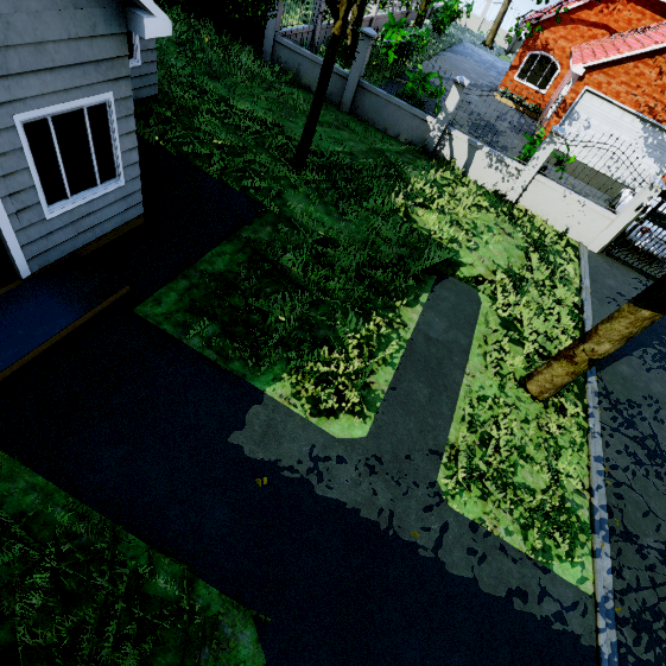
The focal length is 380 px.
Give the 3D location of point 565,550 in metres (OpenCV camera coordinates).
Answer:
(3.55, 3.30, 5.75)

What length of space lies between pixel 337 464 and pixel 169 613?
2496 millimetres

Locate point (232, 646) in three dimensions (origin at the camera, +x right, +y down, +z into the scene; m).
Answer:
(-1.03, 3.21, 3.98)

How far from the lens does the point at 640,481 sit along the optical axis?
7.09 meters

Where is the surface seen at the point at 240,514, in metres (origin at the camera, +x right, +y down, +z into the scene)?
(-1.12, 2.21, 4.69)

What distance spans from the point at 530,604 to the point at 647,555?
2725mm

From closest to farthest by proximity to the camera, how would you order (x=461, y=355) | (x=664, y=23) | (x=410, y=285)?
(x=461, y=355), (x=410, y=285), (x=664, y=23)

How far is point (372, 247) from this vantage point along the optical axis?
879 cm

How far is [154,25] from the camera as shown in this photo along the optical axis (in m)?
4.81

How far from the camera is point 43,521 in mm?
4086

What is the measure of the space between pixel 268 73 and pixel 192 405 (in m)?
12.4

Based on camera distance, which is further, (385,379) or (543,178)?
(543,178)

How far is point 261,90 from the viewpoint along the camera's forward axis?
1212 centimetres

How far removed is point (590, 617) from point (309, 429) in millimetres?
4743

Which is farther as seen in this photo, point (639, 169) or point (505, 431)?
point (639, 169)

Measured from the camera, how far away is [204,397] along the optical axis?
17.7 feet

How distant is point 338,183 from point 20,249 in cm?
703

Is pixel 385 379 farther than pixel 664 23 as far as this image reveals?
No

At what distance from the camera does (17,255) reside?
5138 mm

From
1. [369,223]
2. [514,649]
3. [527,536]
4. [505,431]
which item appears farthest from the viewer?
[369,223]

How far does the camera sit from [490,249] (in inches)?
405

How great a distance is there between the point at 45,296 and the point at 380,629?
614 centimetres

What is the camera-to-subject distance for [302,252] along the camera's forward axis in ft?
25.4
